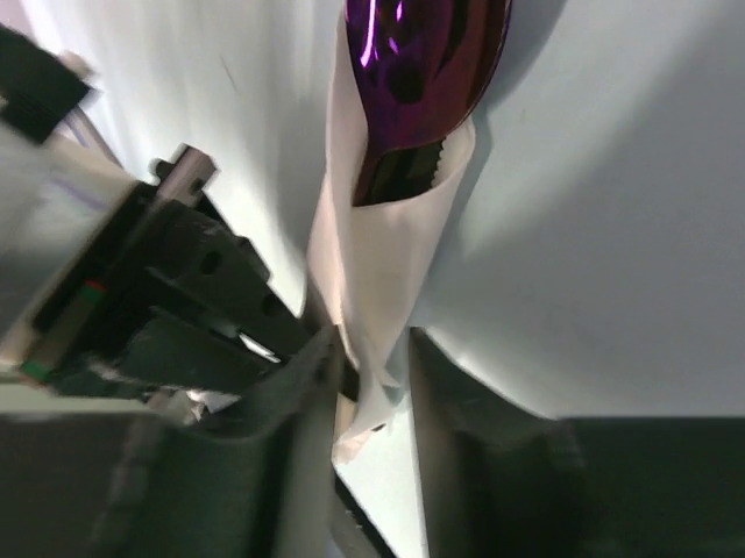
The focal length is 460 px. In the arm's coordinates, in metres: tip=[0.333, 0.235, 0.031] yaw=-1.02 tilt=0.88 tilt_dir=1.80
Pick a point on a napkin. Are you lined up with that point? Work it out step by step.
Napkin: at (384, 267)
Going straight down, the gripper lands at: (374, 333)
Gap right in the picture ≈ 0.002 m
Gap up in the picture ≈ 0.026 m
Picture right, in the arm's axes = (cos(yaw), sin(yaw)) = (cos(-1.02), sin(-1.02)) = (0.523, -0.852)
Picture up, in the arm's axes = (-sin(yaw), cos(yaw)) = (0.852, 0.523)
Move = gap right × picture right + gap up × picture up = 0.002 × (0.523, -0.852) + 0.026 × (0.852, 0.523) = (0.023, 0.012) m
Goal = tip + move = (0.333, 0.235) + (0.023, 0.012) = (0.356, 0.247) m
Distance to move = √(0.023² + 0.012²) = 0.026 m
Lined up (within 0.02 m)? 0.026 ≥ 0.02, so no
